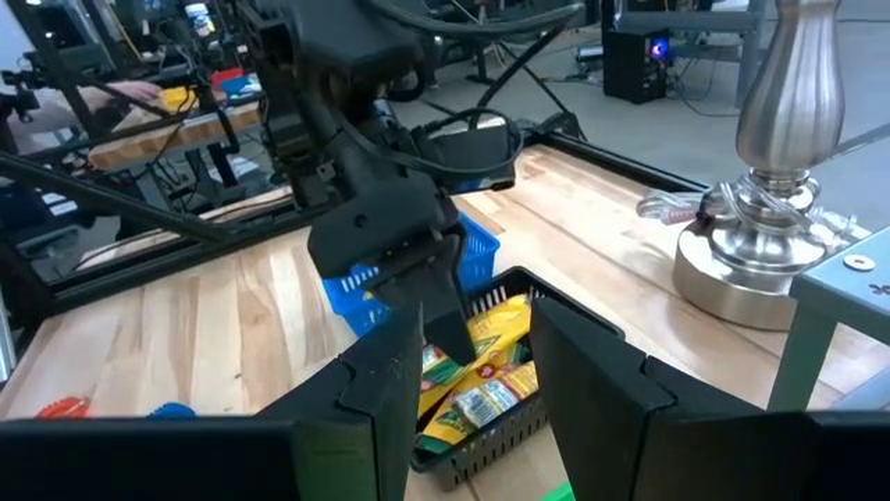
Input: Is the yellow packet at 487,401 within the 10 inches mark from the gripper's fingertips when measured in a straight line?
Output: yes
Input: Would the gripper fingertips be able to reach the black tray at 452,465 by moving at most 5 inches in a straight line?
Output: no
